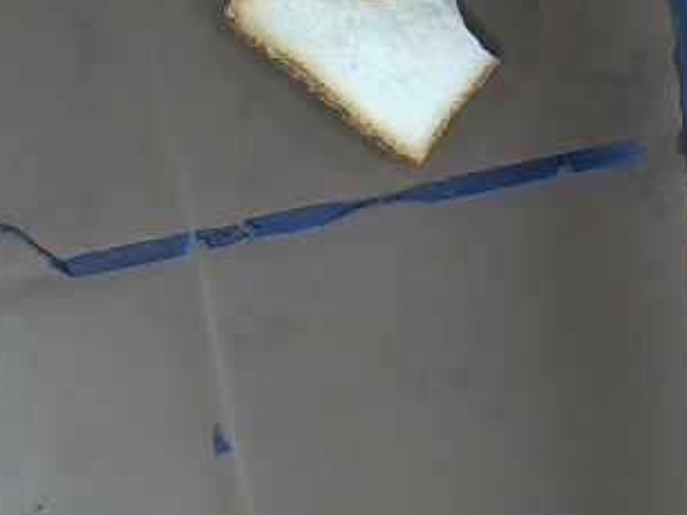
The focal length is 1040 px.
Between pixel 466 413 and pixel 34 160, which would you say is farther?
pixel 466 413

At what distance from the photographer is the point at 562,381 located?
509mm

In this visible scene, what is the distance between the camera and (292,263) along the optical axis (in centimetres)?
48.3

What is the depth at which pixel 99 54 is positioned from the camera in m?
0.46

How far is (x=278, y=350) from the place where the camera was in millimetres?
487

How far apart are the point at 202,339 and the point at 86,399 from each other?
62mm

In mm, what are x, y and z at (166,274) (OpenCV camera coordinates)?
(-81, 7, 475)

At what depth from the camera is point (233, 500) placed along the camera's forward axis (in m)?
0.49

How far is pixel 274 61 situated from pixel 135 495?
0.21 meters

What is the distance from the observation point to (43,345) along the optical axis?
46.9 cm

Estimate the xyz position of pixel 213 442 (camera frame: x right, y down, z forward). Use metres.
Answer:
(-0.061, 0.088, 0.487)

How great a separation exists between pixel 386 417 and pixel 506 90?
0.16 m

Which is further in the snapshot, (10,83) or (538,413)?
(538,413)

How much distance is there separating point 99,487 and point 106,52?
0.659 ft

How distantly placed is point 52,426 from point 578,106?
28.3 cm

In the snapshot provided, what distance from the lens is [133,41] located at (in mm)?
462

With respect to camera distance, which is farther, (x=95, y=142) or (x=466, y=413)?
(x=466, y=413)

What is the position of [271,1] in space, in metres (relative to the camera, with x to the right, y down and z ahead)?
(-0.031, -0.109, 0.456)

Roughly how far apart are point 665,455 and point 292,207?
0.721 ft

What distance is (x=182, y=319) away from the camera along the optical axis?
47.8cm

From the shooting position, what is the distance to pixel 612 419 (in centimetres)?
51.5
